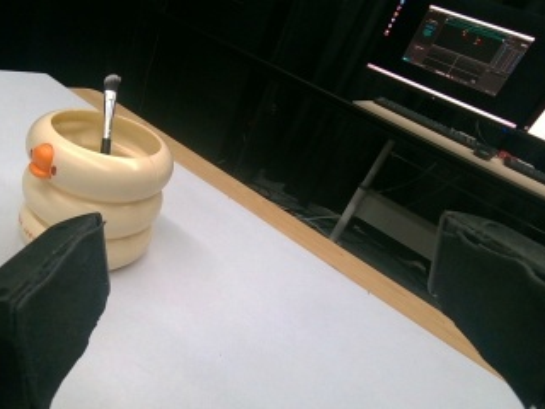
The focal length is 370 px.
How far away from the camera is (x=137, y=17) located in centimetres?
127.3

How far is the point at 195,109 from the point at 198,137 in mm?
130

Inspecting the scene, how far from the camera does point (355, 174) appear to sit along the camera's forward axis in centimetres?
213.3

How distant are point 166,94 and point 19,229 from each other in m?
1.472

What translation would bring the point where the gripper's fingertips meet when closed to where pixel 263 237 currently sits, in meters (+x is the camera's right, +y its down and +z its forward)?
(-0.009, 0.032, 0.314)

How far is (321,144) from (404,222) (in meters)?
0.665

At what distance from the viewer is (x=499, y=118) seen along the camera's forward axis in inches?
58.76

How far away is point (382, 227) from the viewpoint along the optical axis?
1.806 metres

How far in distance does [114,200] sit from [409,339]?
1.007 feet

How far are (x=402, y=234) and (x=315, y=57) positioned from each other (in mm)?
1067

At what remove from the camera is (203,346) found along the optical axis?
0.263 metres

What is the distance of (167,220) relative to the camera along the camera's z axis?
1.238 feet

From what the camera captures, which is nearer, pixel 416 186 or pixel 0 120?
pixel 0 120

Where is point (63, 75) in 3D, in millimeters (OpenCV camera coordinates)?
(-758, -468, 1272)

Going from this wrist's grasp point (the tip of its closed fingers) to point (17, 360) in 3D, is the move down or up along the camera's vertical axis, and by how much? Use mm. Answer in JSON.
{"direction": "down", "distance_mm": 18}

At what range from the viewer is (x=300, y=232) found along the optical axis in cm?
52.1

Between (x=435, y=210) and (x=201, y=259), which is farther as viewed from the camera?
(x=435, y=210)

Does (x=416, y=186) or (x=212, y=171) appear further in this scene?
(x=416, y=186)

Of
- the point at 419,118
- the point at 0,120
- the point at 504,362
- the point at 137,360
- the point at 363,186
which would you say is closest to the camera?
the point at 504,362

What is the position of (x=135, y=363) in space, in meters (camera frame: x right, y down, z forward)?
(-0.088, 0.102, 0.229)

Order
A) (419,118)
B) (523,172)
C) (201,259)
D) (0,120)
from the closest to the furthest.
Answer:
(201,259) → (0,120) → (523,172) → (419,118)

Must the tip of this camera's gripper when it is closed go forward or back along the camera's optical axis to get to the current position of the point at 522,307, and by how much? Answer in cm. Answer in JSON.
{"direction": "back", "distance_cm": 4.2}

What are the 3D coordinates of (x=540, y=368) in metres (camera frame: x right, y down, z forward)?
(0.045, 0.028, 0.067)

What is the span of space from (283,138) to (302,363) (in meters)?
1.990

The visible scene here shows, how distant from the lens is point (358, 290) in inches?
16.35

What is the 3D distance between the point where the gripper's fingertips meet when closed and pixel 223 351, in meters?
0.188

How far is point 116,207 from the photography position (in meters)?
0.248
